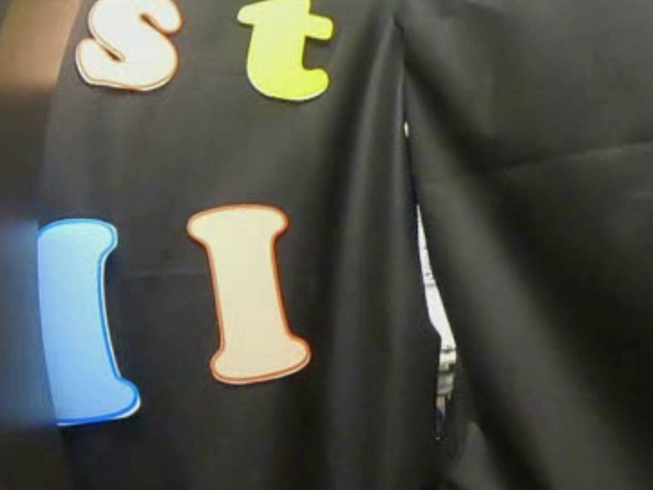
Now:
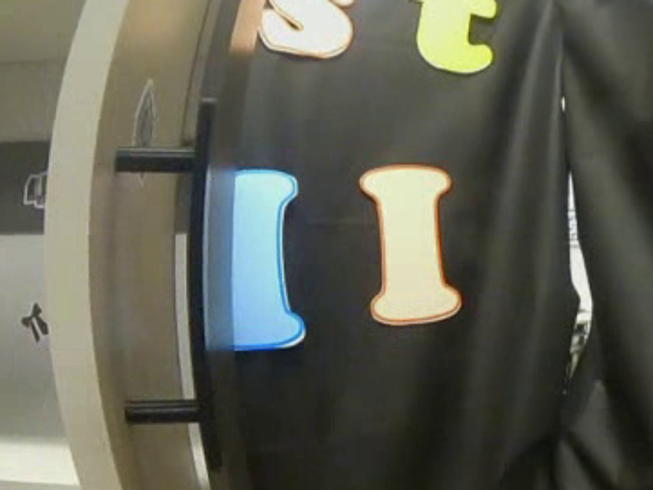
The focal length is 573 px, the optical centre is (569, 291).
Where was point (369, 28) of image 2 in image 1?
[196, 56]
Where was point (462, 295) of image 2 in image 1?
[311, 345]
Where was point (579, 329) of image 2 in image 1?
[445, 370]
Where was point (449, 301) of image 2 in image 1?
[297, 352]
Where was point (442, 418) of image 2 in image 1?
[310, 480]
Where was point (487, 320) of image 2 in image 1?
[343, 370]
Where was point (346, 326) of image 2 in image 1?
[186, 389]
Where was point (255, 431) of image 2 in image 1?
out of view
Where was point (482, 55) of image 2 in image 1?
[318, 80]
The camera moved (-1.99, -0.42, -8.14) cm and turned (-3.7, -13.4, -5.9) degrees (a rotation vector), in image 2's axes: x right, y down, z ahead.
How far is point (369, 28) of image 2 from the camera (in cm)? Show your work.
Same point in image 1: (196, 56)
Lens distortion: too large to triangulate
Estimated depth ≈ 89.6 cm
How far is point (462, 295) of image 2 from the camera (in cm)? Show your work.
Same point in image 1: (311, 345)
Lens distortion: too large to triangulate
Estimated depth ≈ 107.5 cm
